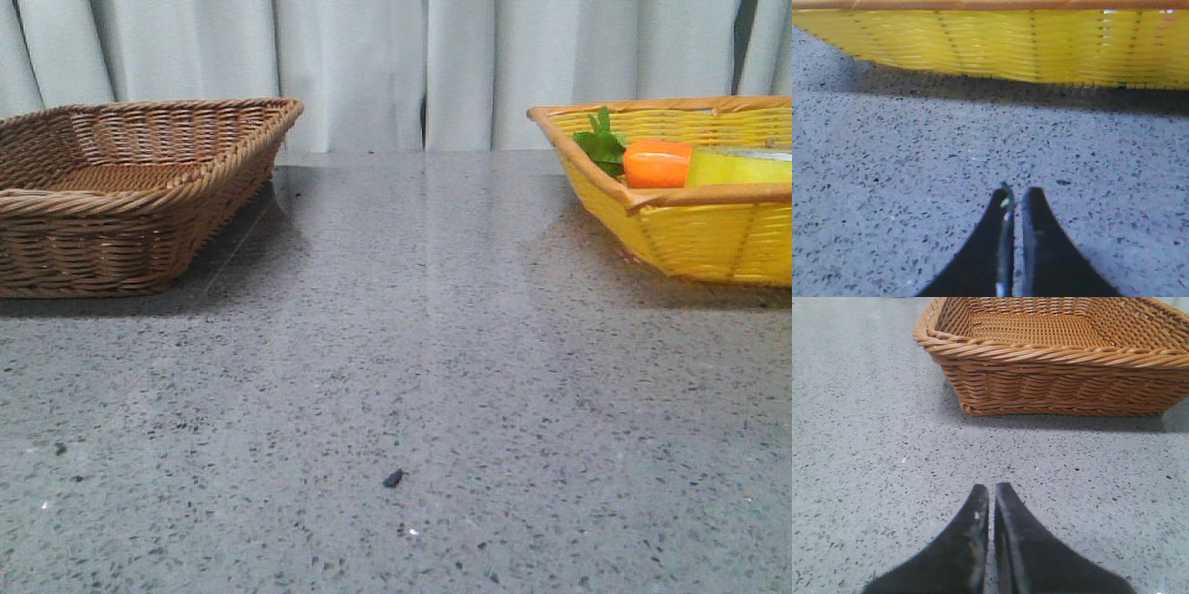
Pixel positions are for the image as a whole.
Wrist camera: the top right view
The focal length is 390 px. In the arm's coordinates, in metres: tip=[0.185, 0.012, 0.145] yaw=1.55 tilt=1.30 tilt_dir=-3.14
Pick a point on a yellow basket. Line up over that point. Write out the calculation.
Yellow basket: pixel (1018, 36)
Going straight down, the gripper lands at: (1025, 285)
Error right in the picture ≈ 0.005 m
Error up in the picture ≈ 0.095 m
Picture right, in the arm's axes = (cos(yaw), sin(yaw)) = (cos(1.55), sin(1.55)) = (0.021, 1.000)
Picture up, in the arm's axes = (-sin(yaw), cos(yaw)) = (-1.000, 0.021)
Move = error right · picture right + error up · picture up = 0.005 · (0.021, 1.000) + 0.095 · (-1.000, 0.021) = (-0.095, 0.007) m
New position = tip + move = (0.185, 0.012) + (-0.095, 0.007) = (0.090, 0.019) m
Distance to move = √((-0.095)² + 0.007²) = 0.095 m
Lined up before the move (within 0.02 m)? 0.095 ≥ 0.02, so no
